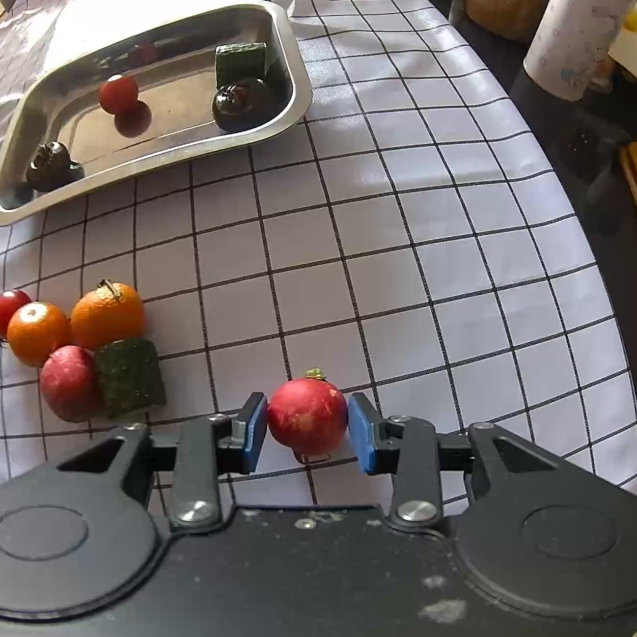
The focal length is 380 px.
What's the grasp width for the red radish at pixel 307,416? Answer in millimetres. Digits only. 28
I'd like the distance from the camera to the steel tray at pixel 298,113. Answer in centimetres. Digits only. 20.4
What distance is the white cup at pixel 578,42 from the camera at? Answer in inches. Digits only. 7.2
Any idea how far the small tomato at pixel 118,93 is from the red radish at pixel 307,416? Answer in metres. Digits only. 0.277
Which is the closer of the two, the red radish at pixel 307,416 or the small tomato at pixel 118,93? red radish
